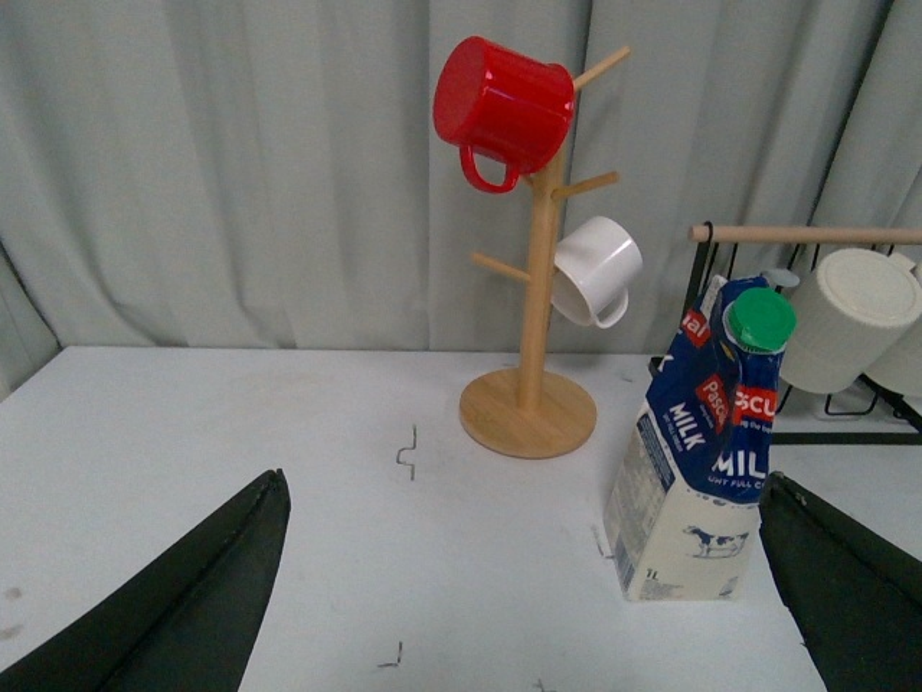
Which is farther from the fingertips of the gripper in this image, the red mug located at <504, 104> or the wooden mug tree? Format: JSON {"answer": "wooden mug tree"}
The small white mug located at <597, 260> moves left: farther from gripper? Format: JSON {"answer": false}
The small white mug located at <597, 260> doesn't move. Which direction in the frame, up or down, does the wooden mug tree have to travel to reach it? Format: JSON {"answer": "up"}
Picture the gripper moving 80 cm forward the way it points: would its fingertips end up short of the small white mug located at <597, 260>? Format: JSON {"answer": false}
